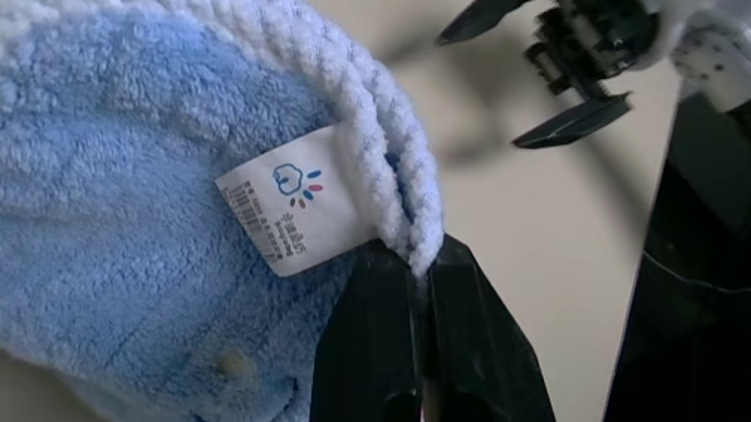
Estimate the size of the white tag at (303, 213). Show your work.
Physical span: about 2.4 cm
Edges: (274, 149), (325, 260)
Span in pixels = sqrt((325 - 274)^2 + (260 - 149)^2) = 122 px
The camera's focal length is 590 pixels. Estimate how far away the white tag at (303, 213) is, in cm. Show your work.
Distance = focal length * physical span / span in pixels = 590 * 2.4 / 122 = 11.6 cm
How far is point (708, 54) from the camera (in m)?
0.340
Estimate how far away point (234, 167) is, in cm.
11.7
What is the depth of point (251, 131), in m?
0.113
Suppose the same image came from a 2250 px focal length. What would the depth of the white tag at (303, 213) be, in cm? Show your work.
Distance = focal length * physical span / span in pixels = 2250 * 2.4 / 122 = 44.3 cm
